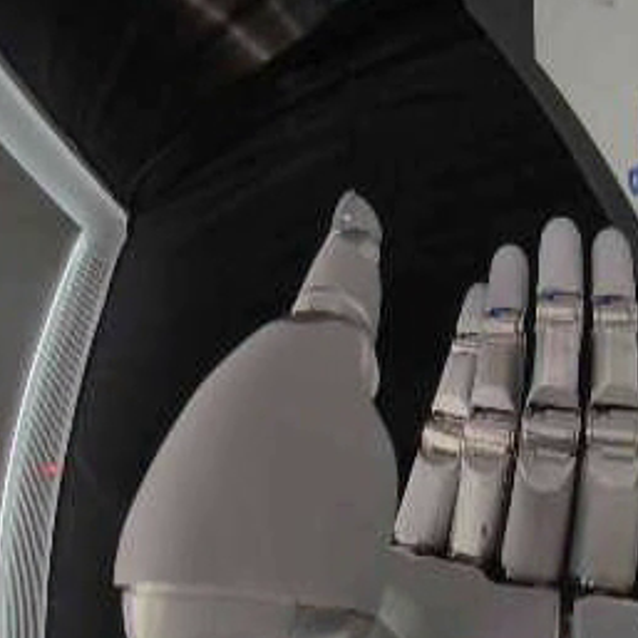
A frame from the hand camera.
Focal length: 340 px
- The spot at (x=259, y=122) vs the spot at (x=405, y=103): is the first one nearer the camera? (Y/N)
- N.
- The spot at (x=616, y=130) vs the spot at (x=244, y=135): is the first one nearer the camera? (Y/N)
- Y.
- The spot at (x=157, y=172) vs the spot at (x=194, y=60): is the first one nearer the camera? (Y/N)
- N.
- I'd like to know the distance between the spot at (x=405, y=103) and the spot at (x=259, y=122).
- Best guess: 60.8 centimeters.
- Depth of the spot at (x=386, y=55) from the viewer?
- I'd estimate 106.7 centimeters.
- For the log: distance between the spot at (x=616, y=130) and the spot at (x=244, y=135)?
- It's about 135.9 centimeters.
